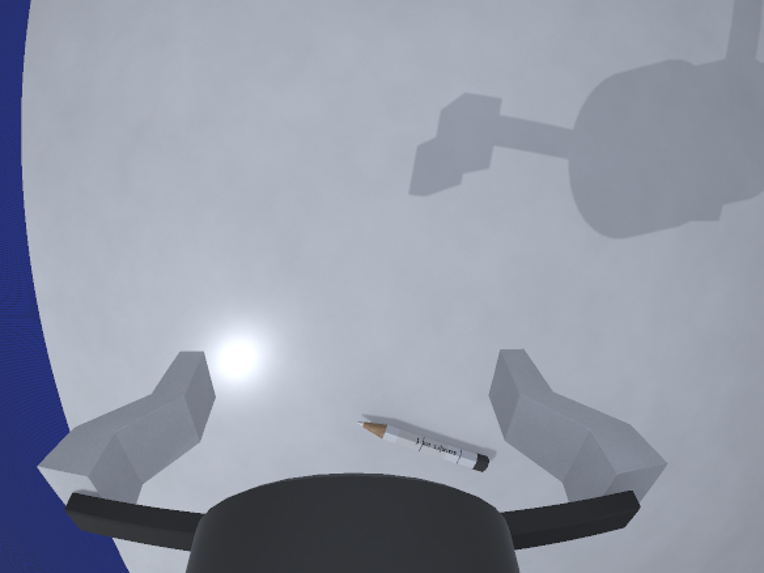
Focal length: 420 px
The straight-line distance between the gripper tips and the pencil @ 428,445 is 13.3 cm.
Getting the fingertips onto the surface at 606,186 requires moving 13.7 cm right, 4.0 cm up and 10.2 cm forward.
Relative to the end effector, the surface at 284,289 falls on the left.
The camera sees the surface at 360,157 at a depth of 20.6 cm.
The forward offset of the surface at 284,289 from the gripper's fingertips along the tool axis is 10.8 cm.
